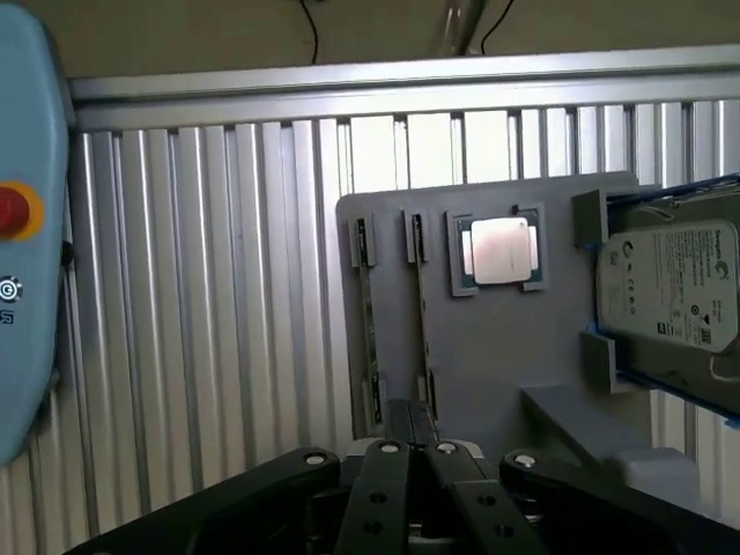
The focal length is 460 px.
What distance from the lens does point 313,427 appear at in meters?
0.330

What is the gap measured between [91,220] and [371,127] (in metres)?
0.213

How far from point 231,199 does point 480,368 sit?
213 mm

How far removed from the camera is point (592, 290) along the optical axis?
31.3cm

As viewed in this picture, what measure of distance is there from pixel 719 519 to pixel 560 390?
0.164 m

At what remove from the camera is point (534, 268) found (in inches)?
11.85

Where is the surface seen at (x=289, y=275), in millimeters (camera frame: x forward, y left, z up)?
(327, 57, 5)

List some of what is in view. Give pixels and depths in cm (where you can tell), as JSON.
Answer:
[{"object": "hard drive", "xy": [671, 283], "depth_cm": 23.1}, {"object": "silver processor", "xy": [500, 249], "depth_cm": 29.9}, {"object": "slatted metal table", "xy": [208, 289], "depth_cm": 32.8}, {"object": "grey holder", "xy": [497, 347], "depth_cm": 31.6}, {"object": "red button", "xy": [10, 209]}, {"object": "ram", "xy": [422, 313], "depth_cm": 31.0}]

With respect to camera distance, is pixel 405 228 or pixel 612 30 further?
pixel 612 30

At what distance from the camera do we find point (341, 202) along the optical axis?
12.46 inches

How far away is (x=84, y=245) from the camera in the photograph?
0.328m

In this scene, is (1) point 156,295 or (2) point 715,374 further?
(1) point 156,295

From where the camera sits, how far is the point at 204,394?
1.084 ft

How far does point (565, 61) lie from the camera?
0.314 m

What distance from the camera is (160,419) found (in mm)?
331

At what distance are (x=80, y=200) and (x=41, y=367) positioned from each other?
119 millimetres

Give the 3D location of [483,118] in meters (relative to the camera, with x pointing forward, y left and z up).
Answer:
(0.318, -0.081, 0.116)

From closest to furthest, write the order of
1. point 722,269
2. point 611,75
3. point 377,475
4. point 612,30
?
point 377,475 → point 722,269 → point 611,75 → point 612,30
